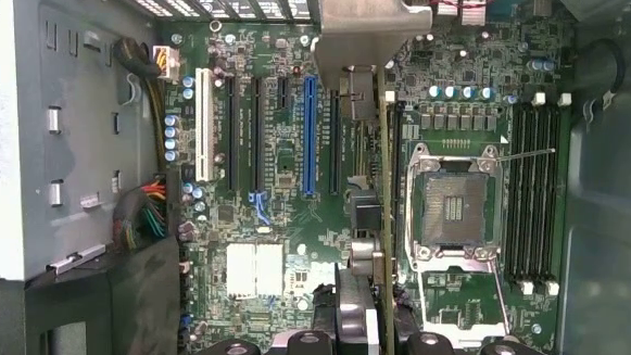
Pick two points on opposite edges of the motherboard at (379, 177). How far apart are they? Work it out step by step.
Real span ≈ 30.7 cm
Edges: (180, 177), (565, 177)
Span in the image = 565 - 180 = 385 px
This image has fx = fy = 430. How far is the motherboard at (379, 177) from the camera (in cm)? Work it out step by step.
Distance = focal length * real span / span in the image = 430 * 30.7 / 385 = 34.3 cm
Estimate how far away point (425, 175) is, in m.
0.338
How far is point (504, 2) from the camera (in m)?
0.321
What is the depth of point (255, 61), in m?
0.334
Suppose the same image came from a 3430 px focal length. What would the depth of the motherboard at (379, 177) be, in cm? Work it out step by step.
Distance = focal length * real span / span in the image = 3430 * 30.7 / 385 = 273.5 cm
